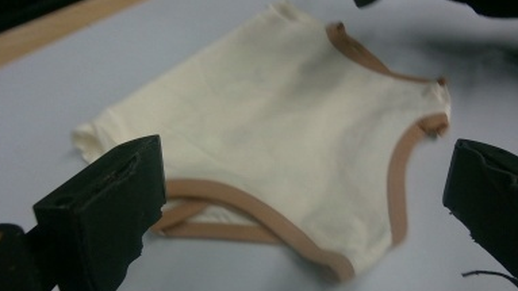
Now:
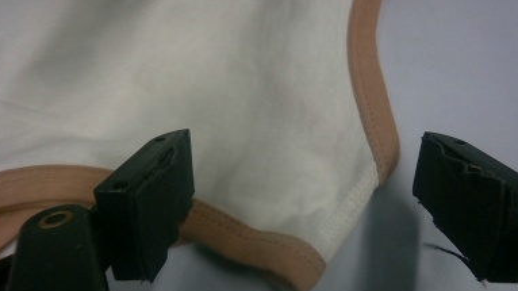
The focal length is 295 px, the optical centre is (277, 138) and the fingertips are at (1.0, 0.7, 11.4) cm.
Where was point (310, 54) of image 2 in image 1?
[367, 166]
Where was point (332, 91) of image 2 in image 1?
[374, 189]
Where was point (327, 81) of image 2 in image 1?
[373, 183]
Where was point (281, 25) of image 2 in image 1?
[354, 146]
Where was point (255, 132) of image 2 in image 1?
[329, 198]
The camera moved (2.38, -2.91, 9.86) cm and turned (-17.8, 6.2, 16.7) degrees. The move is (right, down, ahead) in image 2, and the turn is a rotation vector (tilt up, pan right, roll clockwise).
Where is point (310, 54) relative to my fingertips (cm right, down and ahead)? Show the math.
In image 1: (367, 166)
Lens distortion: small
With the camera's turn undone = (367, 166) rotated by (17.8, -6.2, -16.7) degrees = (326, 52)
Shift in x = 326 - 310 = 16 px
Pixels from centre = 326 - 277 = 49 px
Depth = (focal length * move right - pixels from centre * move ahead) / shift = (295 * 2.38 - 49 * 9.86) / 16 = (702.1 - 483.14) / 16 = 218.96 / 16 = 13.7 cm
Right of the camera = (x - centre x) * depth / focal length = (310 - 277) * 13.7 / 295 = 1.5 cm
Down from the camera = (y - centre y) * depth / focal length = (54 - 138) * 13.7 / 295 = -3.9 cm
From the fingertips = (right, down, depth) - fingertips = (1.5, -3.9, 13.7) - (1.0, 0.7, 11.4) = (0.5, -4.6, 2.3) cm
Between the fingers? no
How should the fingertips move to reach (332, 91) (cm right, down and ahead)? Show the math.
In image 1: (374, 189)
Lens distortion: small, but the point shifts too little to triangulate reliably
Depth by eye ~ 12.3 cm
Right of the camera = (x - centre x) * depth / focal length = (332 - 277) * 12.3 / 295 = 2.3 cm
Down from the camera = (y - centre y) * depth / focal length = (91 - 138) * 12.3 / 295 = -2.0 cm
From the fingertips = (right, down, depth) - fingertips = (2.3, -2.0, 12.3) - (1.0, 0.7, 11.4) = (1.3, -2.7, 0.9) cm
Between the fingers? no
